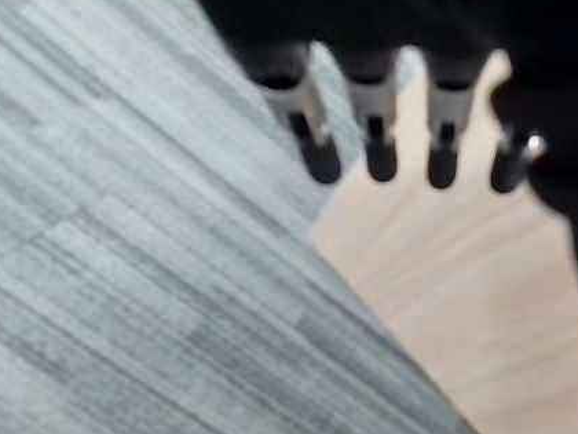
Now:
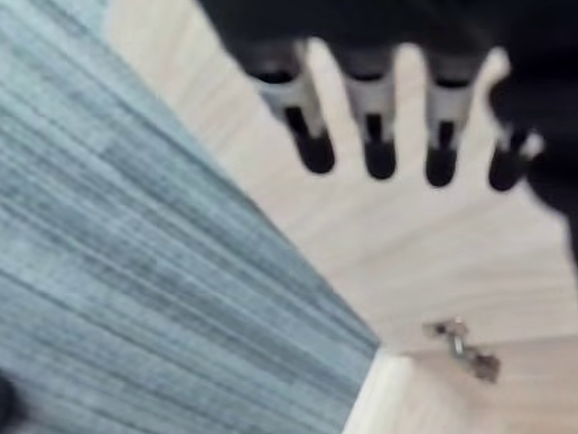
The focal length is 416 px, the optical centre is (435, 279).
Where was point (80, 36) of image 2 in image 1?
[282, 236]
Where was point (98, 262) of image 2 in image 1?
[291, 420]
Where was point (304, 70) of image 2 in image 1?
on the gripper
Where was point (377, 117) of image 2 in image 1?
on the gripper
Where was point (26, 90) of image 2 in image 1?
[247, 281]
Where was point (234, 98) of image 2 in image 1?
[414, 280]
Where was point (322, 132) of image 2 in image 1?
on the gripper
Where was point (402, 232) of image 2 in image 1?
[565, 385]
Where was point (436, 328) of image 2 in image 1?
out of view
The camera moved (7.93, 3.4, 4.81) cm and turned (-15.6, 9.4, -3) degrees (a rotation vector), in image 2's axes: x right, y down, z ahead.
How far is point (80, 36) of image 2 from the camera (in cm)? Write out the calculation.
In image 1: (282, 236)
Lens distortion: small
Without the rotation = (282, 236) rotated by (15.6, -9.4, 3) degrees = (189, 94)
Shift in x = 189 - 80 = 109 px
Pixels from centre = 189 - 435 = -246 px
Depth = (focal length * move right - pixels from centre * move ahead) / shift = (416 * 7.93 - (-246) * 4.81) / 109 = (3298.88 - (-1183.26)) / 109 = 4482.14 / 109 = 41.1 cm
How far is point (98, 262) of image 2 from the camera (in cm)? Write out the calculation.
In image 1: (291, 420)
Lens distortion: small
Without the rotation = (291, 420) rotated by (15.6, -9.4, 3) degrees = (214, 298)
Shift in x = 214 - 98 = 116 px
Pixels from centre = 214 - 435 = -221 px
Depth = (focal length * move right - pixels from centre * move ahead) / shift = (416 * 7.93 - (-221) * 4.81) / 116 = (3298.88 - (-1063.01)) / 116 = 4361.89 / 116 = 37.6 cm
